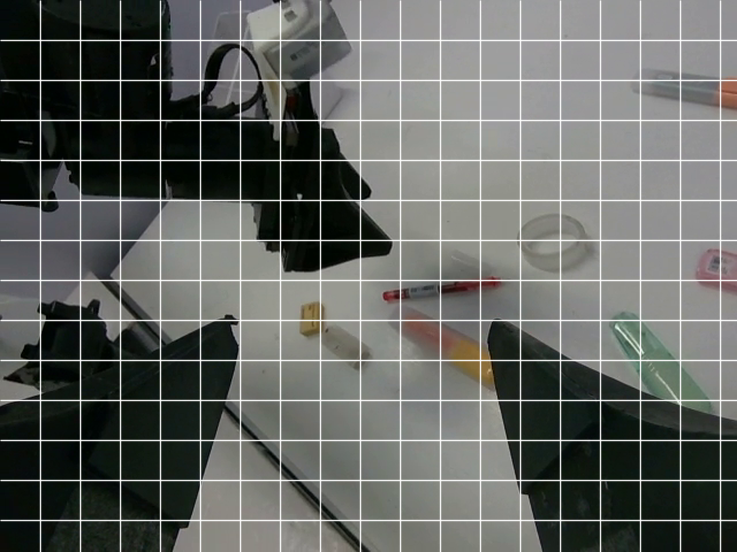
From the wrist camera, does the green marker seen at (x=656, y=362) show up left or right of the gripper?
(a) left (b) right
(b)
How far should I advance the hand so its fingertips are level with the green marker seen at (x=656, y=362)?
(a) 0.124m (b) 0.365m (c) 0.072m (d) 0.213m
(c)
